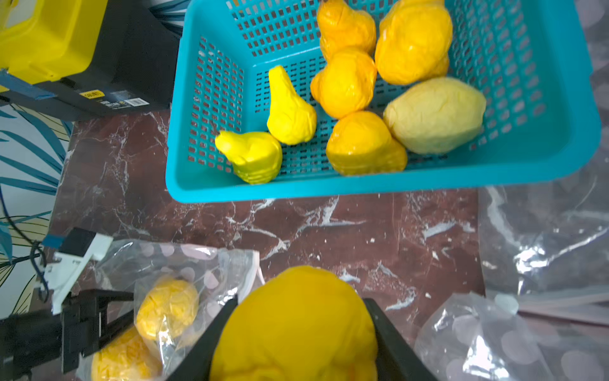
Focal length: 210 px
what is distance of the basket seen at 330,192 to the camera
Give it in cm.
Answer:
Around 17.7 cm.
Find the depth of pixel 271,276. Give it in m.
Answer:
It's about 0.290 m away.
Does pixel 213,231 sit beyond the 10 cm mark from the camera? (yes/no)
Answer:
yes
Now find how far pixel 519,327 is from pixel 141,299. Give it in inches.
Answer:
It comes to 17.3 in.
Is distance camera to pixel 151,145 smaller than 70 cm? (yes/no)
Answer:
yes
